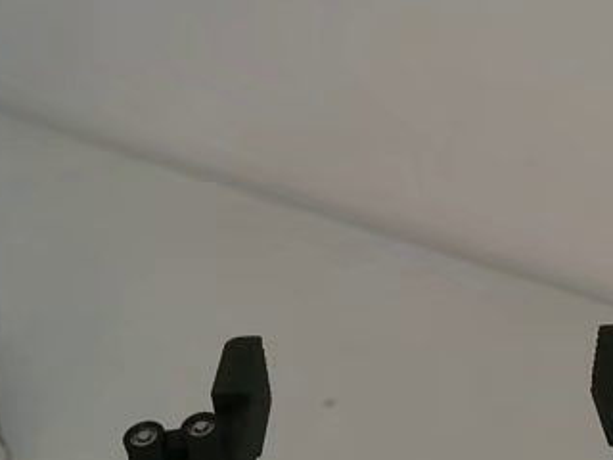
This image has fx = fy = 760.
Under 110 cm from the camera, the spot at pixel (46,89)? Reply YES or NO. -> YES
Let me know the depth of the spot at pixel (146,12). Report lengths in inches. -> The z-distance from the camera to the spot at pixel (146,12) is 20.2 in.
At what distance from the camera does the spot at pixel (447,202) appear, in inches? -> The distance from the camera to the spot at pixel (447,202) is 18.8 in.
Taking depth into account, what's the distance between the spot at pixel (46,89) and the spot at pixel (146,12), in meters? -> The spot at pixel (46,89) and the spot at pixel (146,12) are 0.129 m apart.
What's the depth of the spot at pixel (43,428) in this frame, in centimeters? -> The spot at pixel (43,428) appears at a camera distance of 36.2 cm.
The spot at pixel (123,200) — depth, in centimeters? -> Looking through the camera, the spot at pixel (123,200) is about 53.3 cm away.
